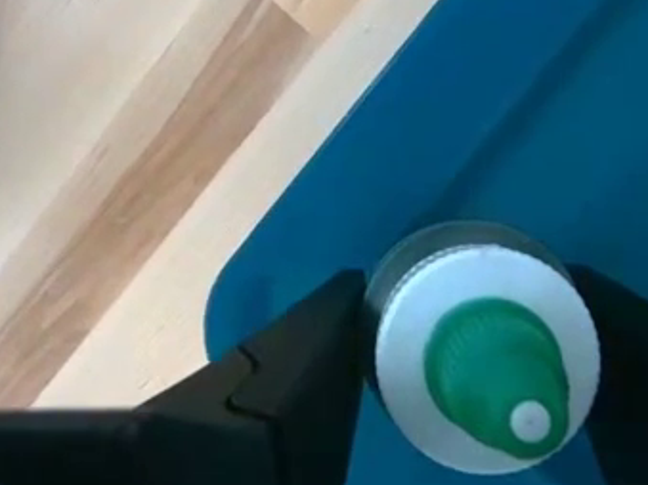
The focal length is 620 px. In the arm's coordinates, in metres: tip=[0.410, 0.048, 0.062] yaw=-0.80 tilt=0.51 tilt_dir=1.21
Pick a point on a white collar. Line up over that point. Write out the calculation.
White collar: at (410, 396)
Going straight down, the gripper lands at: (470, 299)
Error right in the image ≈ -0.005 m
Error up in the image ≈ -0.012 m
Image right, in the arm's axes = (cos(yaw), sin(yaw)) = (cos(-0.80), sin(-0.80)) = (0.697, -0.717)
Image up, in the arm's axes = (-sin(yaw), cos(yaw)) = (0.717, 0.697)
Move = error right × image right + error up × image up = -0.005 × (0.697, -0.717) + (-0.012) × (0.717, 0.697) = (-0.012, -0.005) m
Goal = tip + move = (0.410, 0.048) + (-0.012, -0.005) = (0.398, 0.043) m
Length of the move = √((-0.012)² + (-0.005)²) = 0.013 m
Lined up before moving (within 0.02 m)? 0.013 < 0.02, so yes
